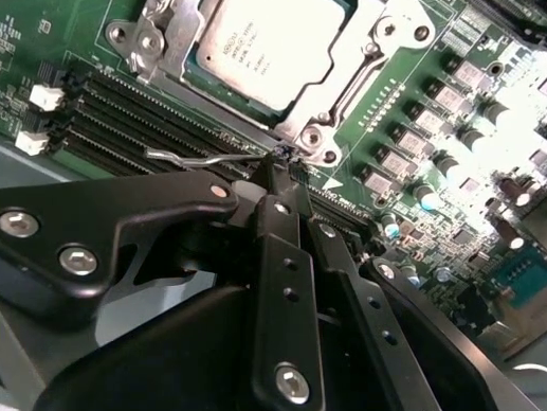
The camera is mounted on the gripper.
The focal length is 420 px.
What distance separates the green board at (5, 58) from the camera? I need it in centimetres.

15.4 cm

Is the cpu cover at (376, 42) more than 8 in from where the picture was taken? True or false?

false

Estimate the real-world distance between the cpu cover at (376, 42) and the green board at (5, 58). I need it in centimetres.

14.0 cm

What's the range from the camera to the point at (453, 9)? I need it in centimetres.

14.8 cm

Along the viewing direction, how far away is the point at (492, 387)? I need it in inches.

3.5 in

